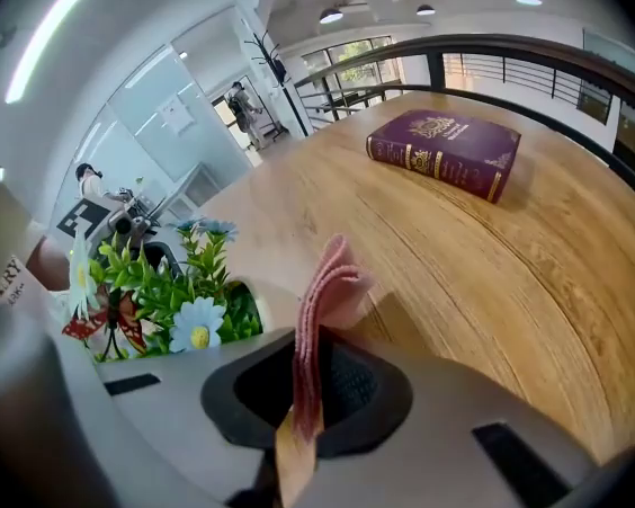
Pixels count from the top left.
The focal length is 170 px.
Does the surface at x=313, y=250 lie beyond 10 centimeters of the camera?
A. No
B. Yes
B. Yes
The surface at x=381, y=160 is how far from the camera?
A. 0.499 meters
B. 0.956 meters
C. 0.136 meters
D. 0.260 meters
D. 0.260 meters
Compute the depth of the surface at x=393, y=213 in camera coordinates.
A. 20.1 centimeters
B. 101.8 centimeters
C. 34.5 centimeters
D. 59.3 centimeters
A. 20.1 centimeters
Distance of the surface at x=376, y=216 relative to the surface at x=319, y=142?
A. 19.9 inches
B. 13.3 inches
B. 13.3 inches
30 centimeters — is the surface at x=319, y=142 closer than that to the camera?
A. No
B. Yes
A. No
